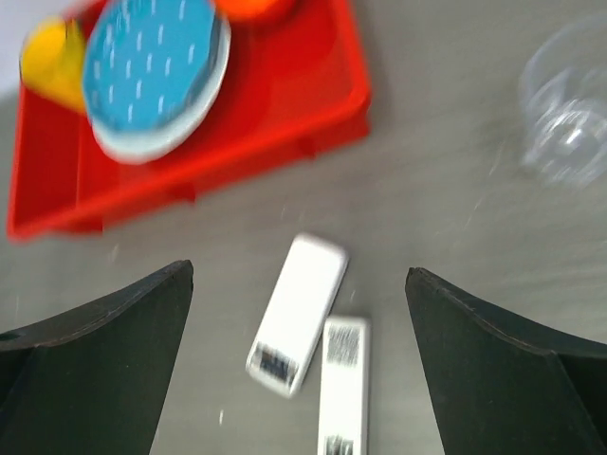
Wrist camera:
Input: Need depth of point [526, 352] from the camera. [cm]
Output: roughly 6.9 centimeters
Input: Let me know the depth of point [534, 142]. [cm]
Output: roughly 29.3 centimeters
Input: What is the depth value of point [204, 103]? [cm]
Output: roughly 38.1 centimeters
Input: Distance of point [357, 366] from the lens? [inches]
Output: roughly 11.5 inches
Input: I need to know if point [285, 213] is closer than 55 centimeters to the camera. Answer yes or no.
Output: yes
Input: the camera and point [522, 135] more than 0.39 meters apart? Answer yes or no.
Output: no
